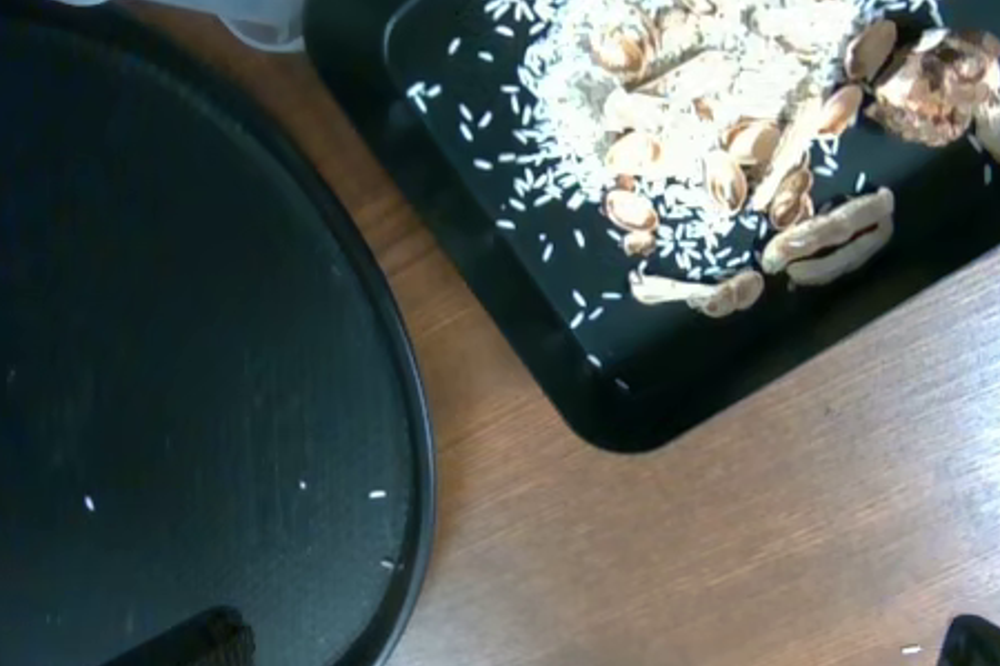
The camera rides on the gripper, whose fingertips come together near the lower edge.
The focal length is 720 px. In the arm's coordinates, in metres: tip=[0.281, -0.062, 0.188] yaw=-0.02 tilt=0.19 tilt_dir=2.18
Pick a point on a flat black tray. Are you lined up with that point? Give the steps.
Flat black tray: at (552, 276)
Going straight down, the gripper lands at: (651, 341)
Error right in the image ≈ -0.038 m
Error up in the image ≈ 0.024 m
Image right, in the arm's axes = (cos(yaw), sin(yaw)) = (cos(-0.02), sin(-0.02)) = (1.000, -0.020)
Image up, in the arm's axes = (-sin(yaw), cos(yaw)) = (0.020, 1.000)
Move = error right * image right + error up * image up = -0.038 * (1.000, -0.020) + 0.024 * (0.020, 1.000) = (-0.038, 0.025) m
New position = tip + move = (0.281, -0.062) + (-0.038, 0.025) = (0.243, -0.037) m
Distance to move = sqrt((-0.038)^2 + 0.025^2) = 0.045 m
Lined up (within 0.02 m)? 0.045 >= 0.02, so no
